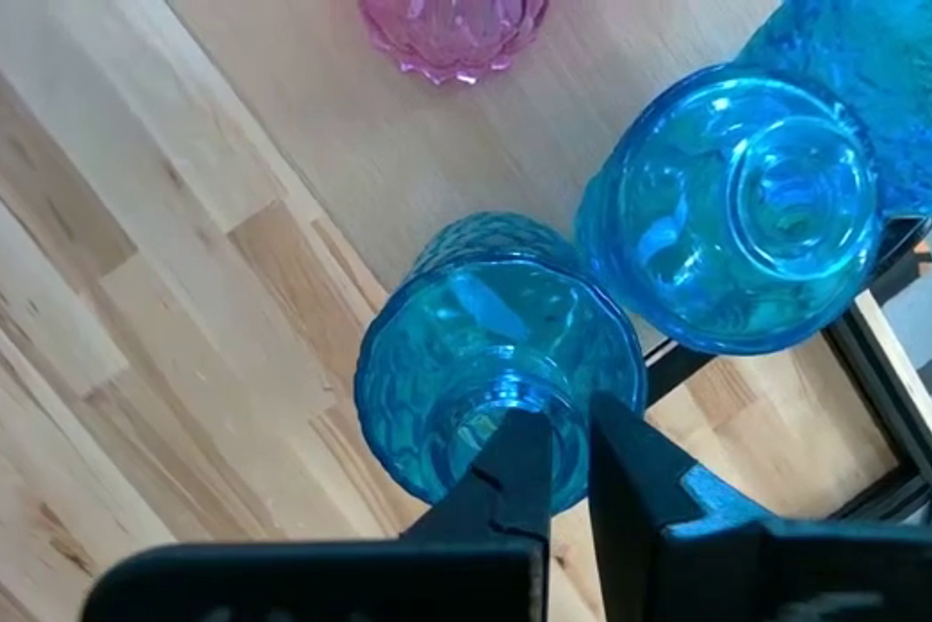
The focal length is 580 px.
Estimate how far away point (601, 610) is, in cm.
38.2
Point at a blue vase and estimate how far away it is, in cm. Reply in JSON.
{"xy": [496, 337], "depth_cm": 11.1}
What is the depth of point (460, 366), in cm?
11.0
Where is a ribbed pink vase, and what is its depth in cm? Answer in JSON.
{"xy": [453, 38], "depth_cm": 16.9}
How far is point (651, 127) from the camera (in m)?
0.135
